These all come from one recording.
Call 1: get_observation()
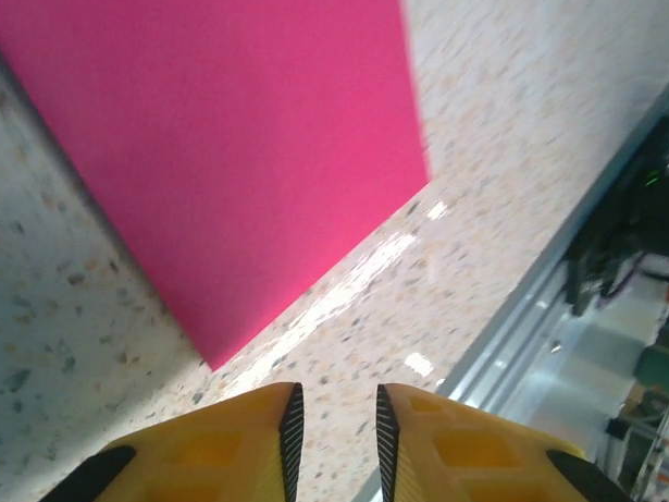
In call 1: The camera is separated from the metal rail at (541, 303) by eleven inches.
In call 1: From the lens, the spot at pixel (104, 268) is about three inches away.
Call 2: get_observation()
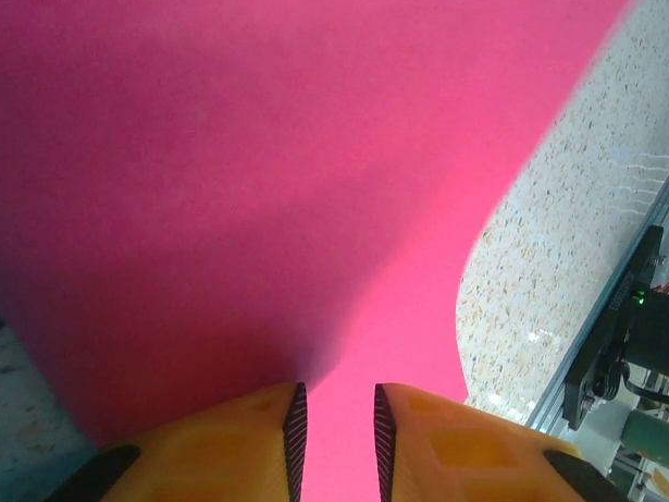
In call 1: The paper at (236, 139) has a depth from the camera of four inches.
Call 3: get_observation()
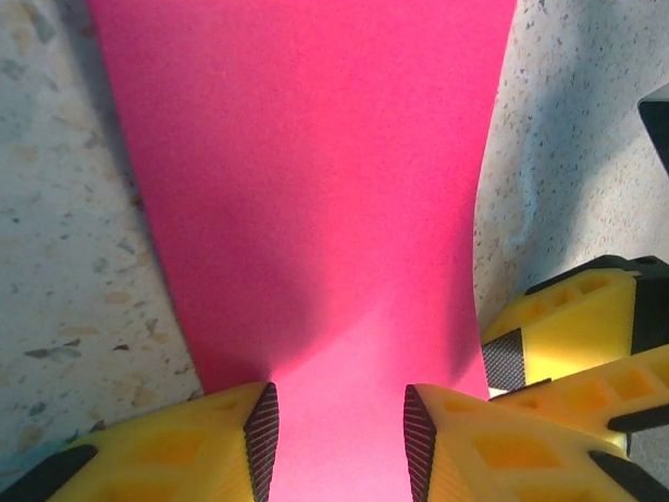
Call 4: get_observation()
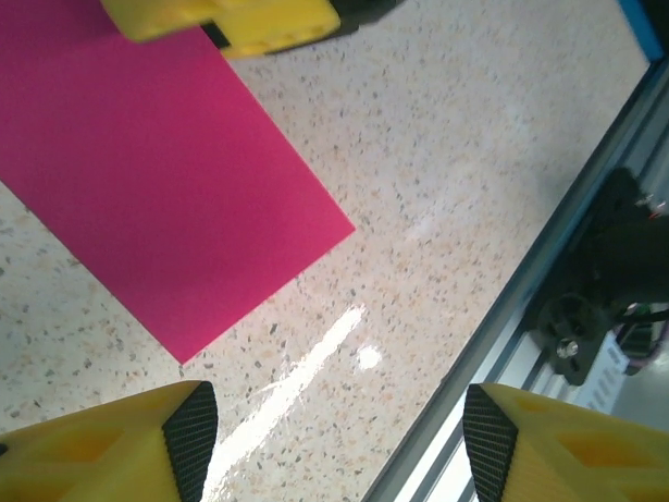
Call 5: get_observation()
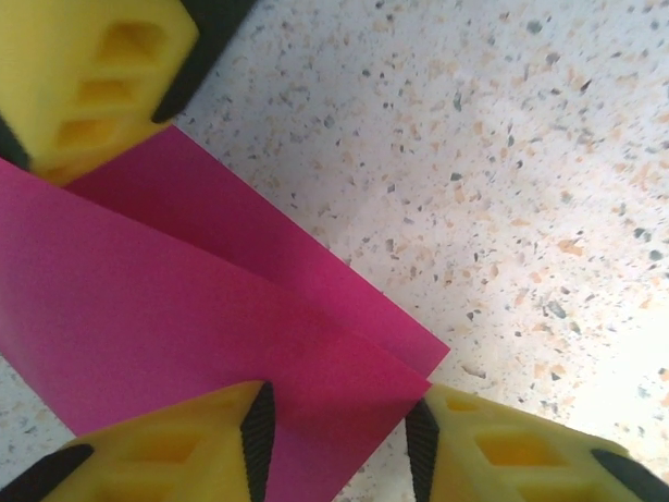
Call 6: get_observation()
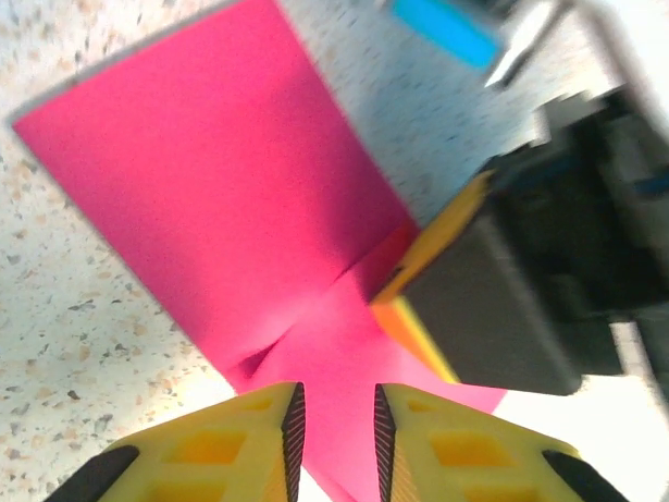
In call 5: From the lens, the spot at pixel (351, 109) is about five inches away.
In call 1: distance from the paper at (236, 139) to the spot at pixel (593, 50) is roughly eight inches
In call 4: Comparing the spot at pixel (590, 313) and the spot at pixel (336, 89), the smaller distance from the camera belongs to the spot at pixel (336, 89).
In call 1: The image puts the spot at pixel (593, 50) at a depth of eight inches.
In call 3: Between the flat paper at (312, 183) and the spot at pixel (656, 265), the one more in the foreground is the flat paper at (312, 183).
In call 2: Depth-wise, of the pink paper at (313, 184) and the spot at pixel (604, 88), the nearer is the pink paper at (313, 184).
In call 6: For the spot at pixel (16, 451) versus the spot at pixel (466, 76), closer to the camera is the spot at pixel (16, 451).
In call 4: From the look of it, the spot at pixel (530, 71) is thirteen inches from the camera.
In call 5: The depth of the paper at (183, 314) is three inches.
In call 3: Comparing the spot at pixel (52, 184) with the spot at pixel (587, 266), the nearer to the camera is the spot at pixel (52, 184).
